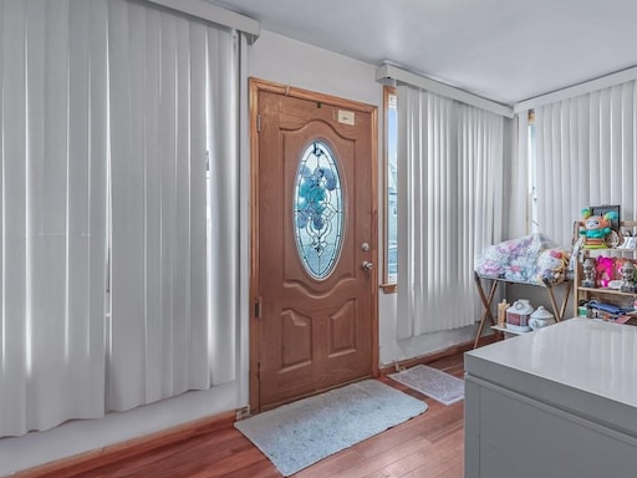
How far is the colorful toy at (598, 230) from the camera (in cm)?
302.0
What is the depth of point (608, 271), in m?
3.021
